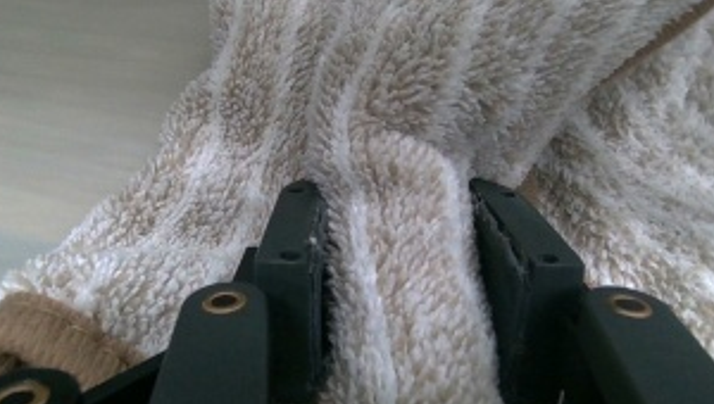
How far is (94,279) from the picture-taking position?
0.085 metres

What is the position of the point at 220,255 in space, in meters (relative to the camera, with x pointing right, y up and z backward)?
(-0.024, -0.009, -0.089)

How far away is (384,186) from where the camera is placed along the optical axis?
0.286 feet

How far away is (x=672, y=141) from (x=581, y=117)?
0.069 ft

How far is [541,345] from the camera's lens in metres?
0.075

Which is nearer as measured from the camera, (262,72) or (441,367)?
(441,367)

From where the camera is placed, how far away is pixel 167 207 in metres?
0.095

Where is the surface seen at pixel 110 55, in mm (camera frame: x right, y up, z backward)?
(-73, 44, -153)

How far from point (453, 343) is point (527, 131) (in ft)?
0.135

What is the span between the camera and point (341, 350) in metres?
0.078

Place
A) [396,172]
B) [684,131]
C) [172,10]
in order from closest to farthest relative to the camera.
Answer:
[396,172] → [684,131] → [172,10]

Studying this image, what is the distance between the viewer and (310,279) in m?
0.074

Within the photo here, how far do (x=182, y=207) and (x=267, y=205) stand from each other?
1.6cm

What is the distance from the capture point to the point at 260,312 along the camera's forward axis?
0.218 ft

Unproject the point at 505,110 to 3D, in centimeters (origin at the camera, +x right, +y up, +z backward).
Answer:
(2.6, 1.6, -9.0)

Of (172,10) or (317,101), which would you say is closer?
(317,101)

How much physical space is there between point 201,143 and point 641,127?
3.74 inches

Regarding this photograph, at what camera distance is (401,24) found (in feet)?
0.289

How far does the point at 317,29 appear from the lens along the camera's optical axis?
0.101m

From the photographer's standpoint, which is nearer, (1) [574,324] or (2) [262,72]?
(1) [574,324]

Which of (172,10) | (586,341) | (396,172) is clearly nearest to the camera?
(586,341)

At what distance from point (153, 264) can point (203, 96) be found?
43 millimetres
